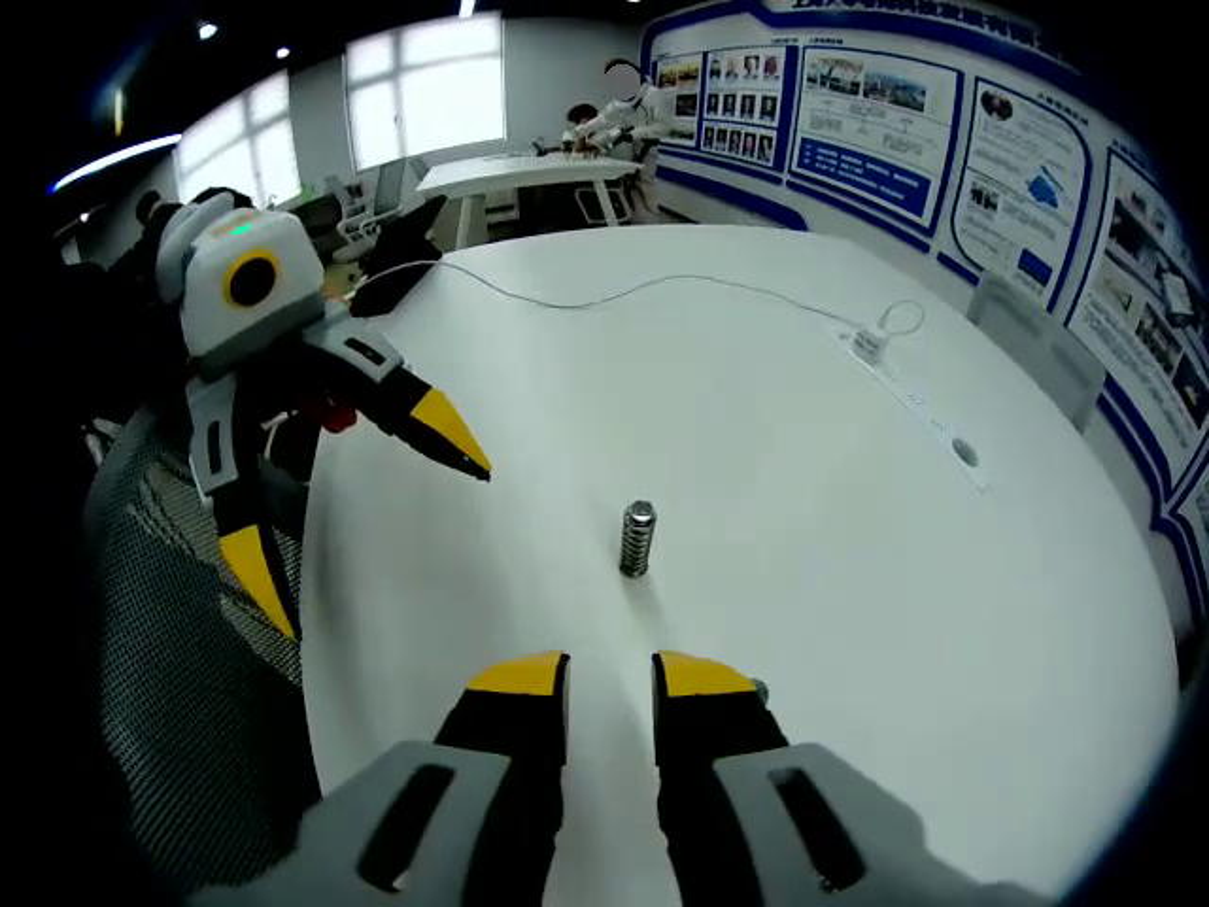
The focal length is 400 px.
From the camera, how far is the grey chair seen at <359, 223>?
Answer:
The distance from the camera to the grey chair seen at <359, 223> is 1881 mm.
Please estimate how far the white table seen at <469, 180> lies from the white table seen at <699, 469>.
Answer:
A straight line from the white table seen at <469, 180> to the white table seen at <699, 469> would be 1961 mm long.
